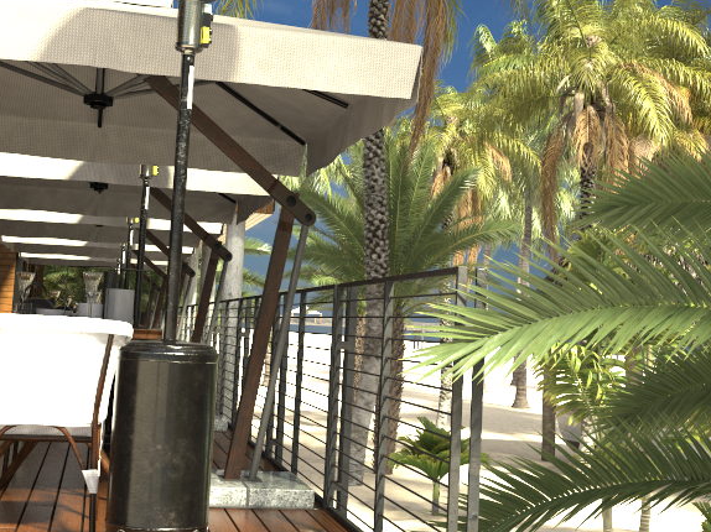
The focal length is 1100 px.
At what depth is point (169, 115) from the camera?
6.08 m

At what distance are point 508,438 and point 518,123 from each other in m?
10.4

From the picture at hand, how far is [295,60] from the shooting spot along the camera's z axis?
400cm

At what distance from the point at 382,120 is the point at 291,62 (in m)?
0.77

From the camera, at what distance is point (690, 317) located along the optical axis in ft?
10.2

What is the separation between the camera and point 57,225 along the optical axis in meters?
12.6

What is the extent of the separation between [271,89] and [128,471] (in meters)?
2.73

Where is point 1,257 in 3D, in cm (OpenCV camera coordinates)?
(-648, -15, 2012)

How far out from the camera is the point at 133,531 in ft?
10.6

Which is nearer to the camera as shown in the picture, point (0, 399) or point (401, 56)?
point (0, 399)

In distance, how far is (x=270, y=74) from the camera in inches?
157

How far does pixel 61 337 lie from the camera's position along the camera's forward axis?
3.80 metres

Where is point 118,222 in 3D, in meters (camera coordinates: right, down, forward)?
(-2.26, -0.42, 10.46)

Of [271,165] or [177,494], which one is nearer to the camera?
[177,494]

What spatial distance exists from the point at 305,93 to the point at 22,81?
5.00ft

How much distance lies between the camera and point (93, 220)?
10394 millimetres

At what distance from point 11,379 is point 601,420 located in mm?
2782

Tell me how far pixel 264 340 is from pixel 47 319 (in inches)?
58.5

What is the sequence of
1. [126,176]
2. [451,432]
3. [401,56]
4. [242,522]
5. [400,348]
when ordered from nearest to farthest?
[451,432], [401,56], [242,522], [126,176], [400,348]

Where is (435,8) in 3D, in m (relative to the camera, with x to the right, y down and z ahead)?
(1.35, -4.38, 18.42)

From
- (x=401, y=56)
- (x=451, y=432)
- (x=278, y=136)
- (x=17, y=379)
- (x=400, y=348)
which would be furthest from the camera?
(x=400, y=348)

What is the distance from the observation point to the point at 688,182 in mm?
4347
